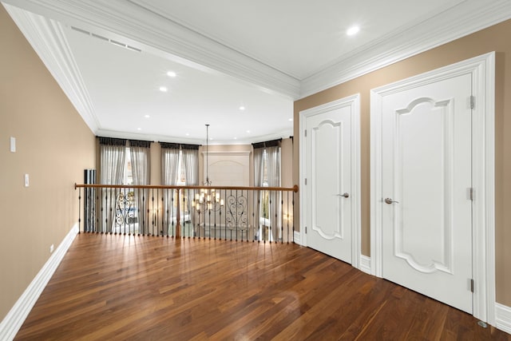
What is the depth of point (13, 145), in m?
1.69
